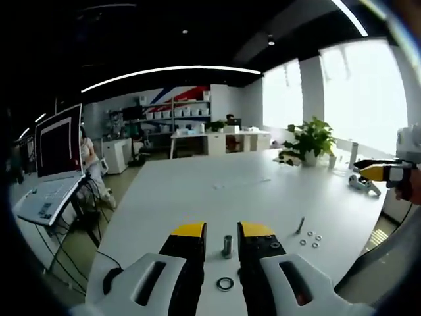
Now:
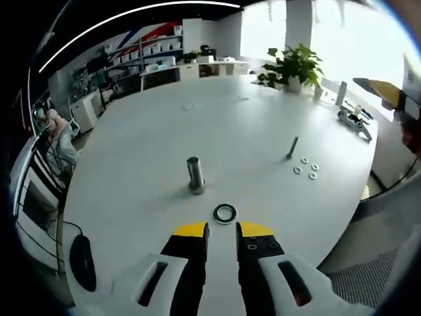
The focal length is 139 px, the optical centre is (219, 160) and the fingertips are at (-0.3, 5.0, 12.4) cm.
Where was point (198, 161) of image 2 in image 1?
[231, 238]
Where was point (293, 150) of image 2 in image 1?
[300, 227]
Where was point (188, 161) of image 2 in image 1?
[225, 238]
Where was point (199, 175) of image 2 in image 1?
[230, 247]
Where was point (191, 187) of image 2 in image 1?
[223, 253]
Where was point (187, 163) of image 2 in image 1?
[224, 239]
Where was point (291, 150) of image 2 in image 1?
[299, 227]
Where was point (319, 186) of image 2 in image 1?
[320, 252]
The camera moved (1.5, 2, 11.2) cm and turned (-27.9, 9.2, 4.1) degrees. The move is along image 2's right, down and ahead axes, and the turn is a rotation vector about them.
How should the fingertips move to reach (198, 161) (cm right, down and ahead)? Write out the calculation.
Match in image 1: (231, 238)
Lens distortion: too large to triangulate
Depth by eye ~ 19.8 cm
Right of the camera = (x - centre x) * depth / focal length = (198 - 219) * 19.8 / 139 = -3.0 cm
Down from the camera = (y - centre y) * depth / focal length = (161 - 160) * 19.8 / 139 = 0.1 cm
From the fingertips = (right, down, depth) - fingertips = (-3.0, 0.1, 19.8) - (-0.3, 5.0, 12.4) = (-2.7, -4.9, 7.4) cm
Would the fingertips close on that exact spot? no
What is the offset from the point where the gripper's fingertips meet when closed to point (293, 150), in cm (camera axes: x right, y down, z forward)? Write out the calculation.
Match in image 1: (300, 227)
Lens distortion: too large to triangulate
Depth by eye ~ 27.5 cm
Right of the camera ~ 16.1 cm
Down from the camera ~ -2.3 cm
From the fingertips = (right, down, depth) - fingertips = (16.1, -2.3, 27.5) - (-0.3, 5.0, 12.4) = (16.4, -7.3, 15.1) cm
Would the fingertips close on that exact spot? no
